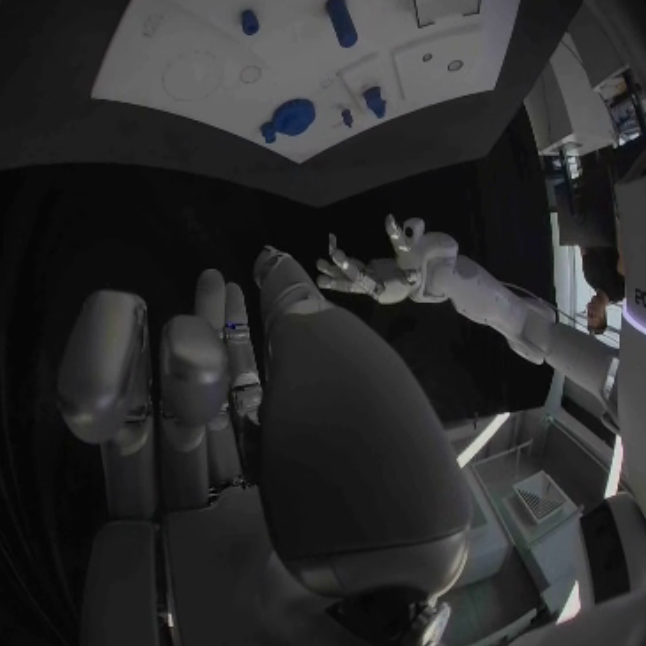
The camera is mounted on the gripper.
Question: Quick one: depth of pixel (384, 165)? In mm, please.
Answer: 580

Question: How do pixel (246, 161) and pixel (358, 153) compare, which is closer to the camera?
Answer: pixel (246, 161)

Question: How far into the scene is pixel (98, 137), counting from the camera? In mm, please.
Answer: 157

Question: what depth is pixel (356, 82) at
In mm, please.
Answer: 249

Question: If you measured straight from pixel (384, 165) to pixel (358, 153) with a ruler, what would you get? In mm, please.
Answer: 142

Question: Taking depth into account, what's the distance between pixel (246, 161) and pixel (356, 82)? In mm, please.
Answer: 218

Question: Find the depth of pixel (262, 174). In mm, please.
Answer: 443

